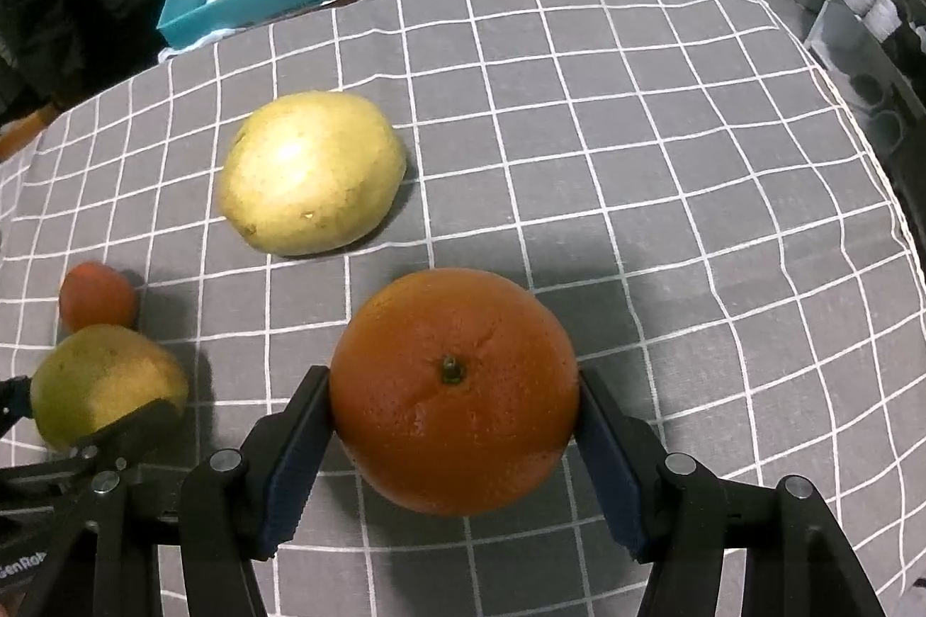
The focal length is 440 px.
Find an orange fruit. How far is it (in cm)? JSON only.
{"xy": [453, 375], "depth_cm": 8.8}
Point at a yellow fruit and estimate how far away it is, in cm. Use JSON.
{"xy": [312, 173], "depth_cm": 15.1}
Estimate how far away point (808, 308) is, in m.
0.148
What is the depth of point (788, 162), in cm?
17.0
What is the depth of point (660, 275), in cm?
17.4
